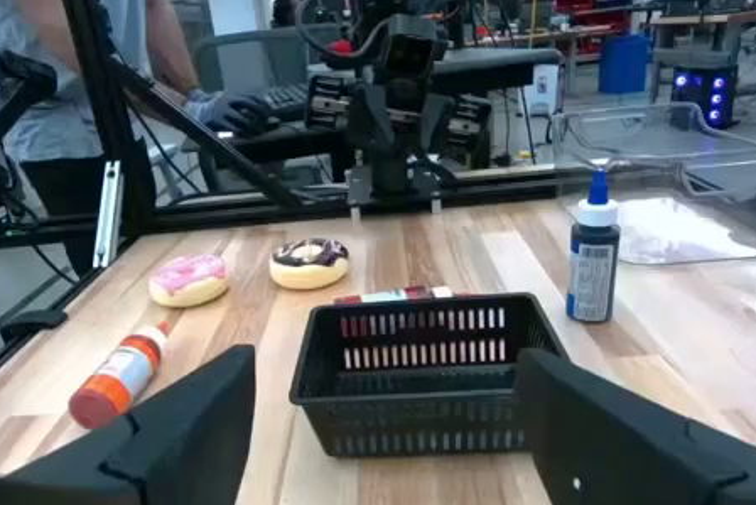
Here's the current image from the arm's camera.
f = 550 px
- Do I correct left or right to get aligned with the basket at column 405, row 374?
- right
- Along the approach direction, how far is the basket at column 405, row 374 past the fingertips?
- 24.9 cm
